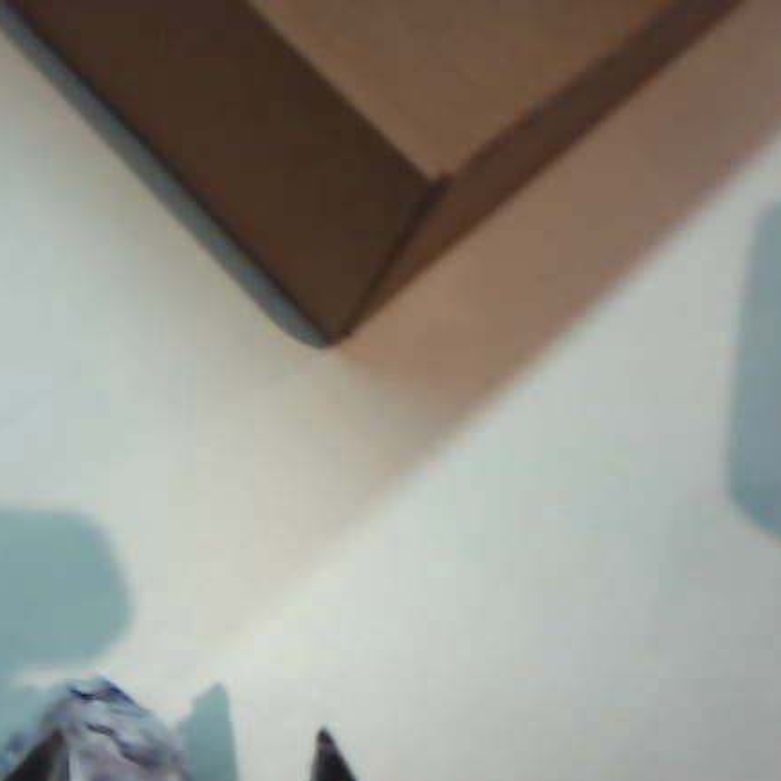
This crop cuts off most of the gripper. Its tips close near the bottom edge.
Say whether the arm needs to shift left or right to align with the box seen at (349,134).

Right.

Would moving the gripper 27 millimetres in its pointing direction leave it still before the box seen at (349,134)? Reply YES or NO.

YES.

